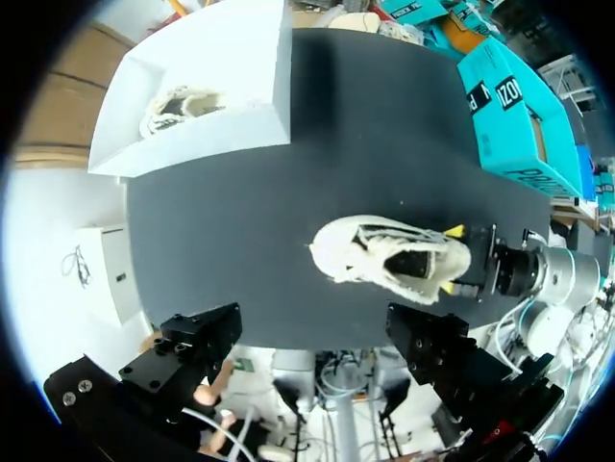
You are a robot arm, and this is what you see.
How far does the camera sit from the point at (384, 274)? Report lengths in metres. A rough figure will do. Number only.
0.24
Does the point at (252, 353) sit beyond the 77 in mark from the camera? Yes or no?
No
